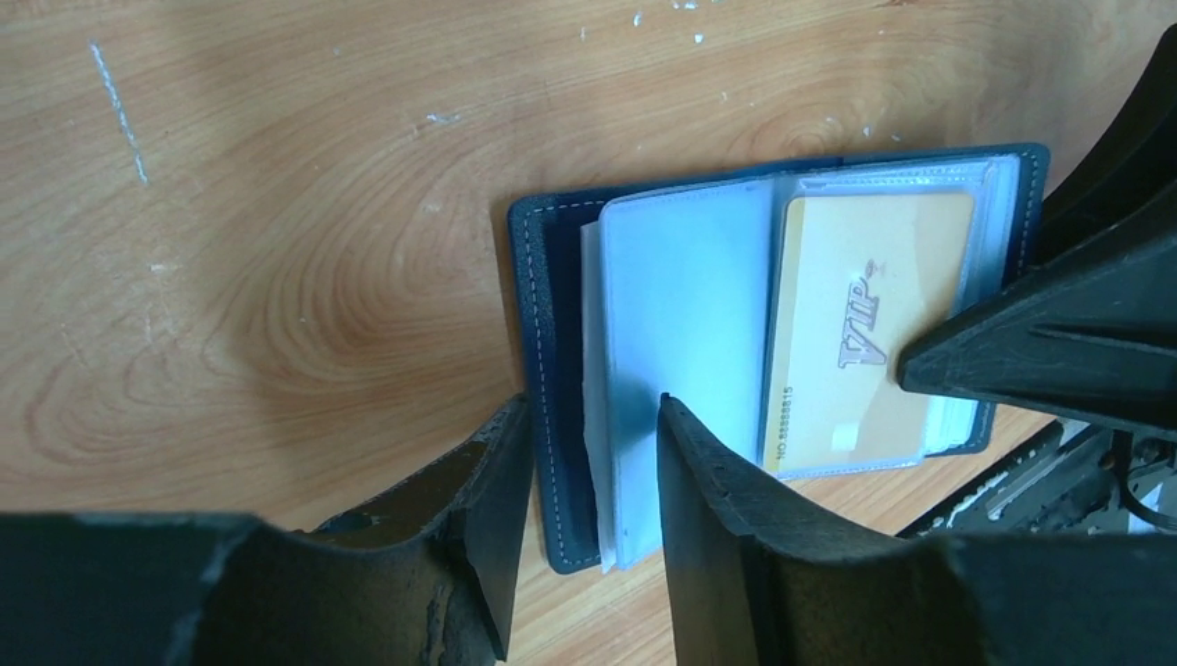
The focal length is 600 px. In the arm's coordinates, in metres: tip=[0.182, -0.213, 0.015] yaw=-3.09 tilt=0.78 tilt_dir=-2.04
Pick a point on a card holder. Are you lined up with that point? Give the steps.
Card holder: at (546, 215)
Going straight down, the gripper lands at: (593, 409)
Gap right in the picture ≈ -0.011 m
Gap up in the picture ≈ 0.048 m
Picture right, in the arm's axes = (cos(yaw), sin(yaw)) = (cos(-3.09), sin(-3.09)) = (-0.999, -0.052)
Picture up, in the arm's axes = (-sin(yaw), cos(yaw)) = (0.052, -0.999)
Move = gap right · picture right + gap up · picture up = -0.011 · (-0.999, -0.052) + 0.048 · (0.052, -0.999) = (0.013, -0.047) m
New position = tip + move = (0.182, -0.213) + (0.013, -0.047) = (0.195, -0.260) m
Distance to move = √(0.013² + (-0.047)²) = 0.049 m
Lined up (within 0.02 m)? 0.049 ≥ 0.02, so no
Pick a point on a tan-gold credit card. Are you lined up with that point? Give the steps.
Tan-gold credit card: at (872, 246)
Going straight down, the gripper lands at: (593, 409)
Gap right in the picture ≈ 0.080 m
Gap up in the picture ≈ 0.040 m
Picture right, in the arm's axes = (cos(yaw), sin(yaw)) = (cos(-3.09), sin(-3.09)) = (-0.999, -0.052)
Picture up, in the arm's axes = (-sin(yaw), cos(yaw)) = (0.052, -0.999)
Move = gap right · picture right + gap up · picture up = 0.080 · (-0.999, -0.052) + 0.040 · (0.052, -0.999) = (-0.078, -0.044) m
New position = tip + move = (0.182, -0.213) + (-0.078, -0.044) = (0.104, -0.257) m
Distance to move = √((-0.078)² + (-0.044)²) = 0.090 m
Lined up (within 0.02 m)? 0.090 ≥ 0.02, so no
